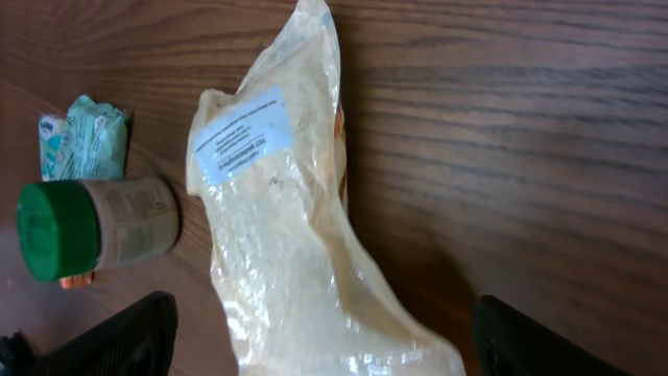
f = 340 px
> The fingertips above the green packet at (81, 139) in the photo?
No
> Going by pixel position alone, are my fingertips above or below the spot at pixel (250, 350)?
Above
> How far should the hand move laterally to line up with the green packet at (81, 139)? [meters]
0.227 m to the left
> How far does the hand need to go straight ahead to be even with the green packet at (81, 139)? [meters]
Approximately 0.220 m
